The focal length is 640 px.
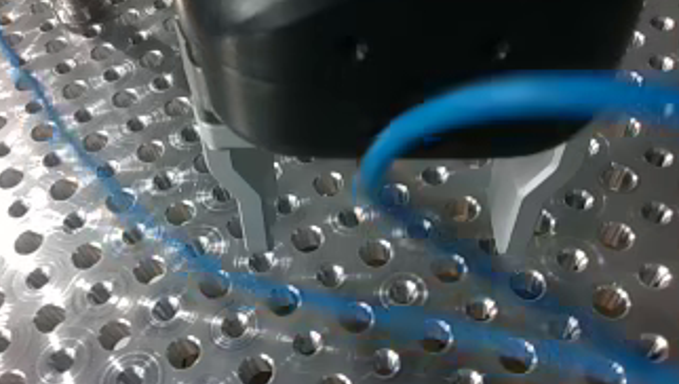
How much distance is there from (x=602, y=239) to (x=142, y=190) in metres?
0.135

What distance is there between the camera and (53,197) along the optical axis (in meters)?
0.201

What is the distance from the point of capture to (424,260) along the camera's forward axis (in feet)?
0.572

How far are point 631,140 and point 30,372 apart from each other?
180 mm

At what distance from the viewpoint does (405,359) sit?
15.8 cm

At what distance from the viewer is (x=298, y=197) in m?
0.191

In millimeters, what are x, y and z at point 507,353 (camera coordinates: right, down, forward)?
(41, 40, 157)

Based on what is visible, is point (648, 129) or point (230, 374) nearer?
point (230, 374)

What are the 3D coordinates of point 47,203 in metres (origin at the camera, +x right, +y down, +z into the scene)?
(-0.091, 0.004, 0.200)

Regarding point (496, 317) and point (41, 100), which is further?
point (41, 100)

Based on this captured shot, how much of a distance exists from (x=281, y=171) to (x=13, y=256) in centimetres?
8.3

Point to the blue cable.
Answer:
(475,96)

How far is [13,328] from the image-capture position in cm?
17.5

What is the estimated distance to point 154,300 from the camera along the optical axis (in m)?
0.175

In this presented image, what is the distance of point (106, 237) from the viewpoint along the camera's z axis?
0.190m

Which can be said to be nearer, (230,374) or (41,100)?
(230,374)

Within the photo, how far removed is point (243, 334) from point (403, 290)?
0.044 meters

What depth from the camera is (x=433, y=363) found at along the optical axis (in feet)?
0.514
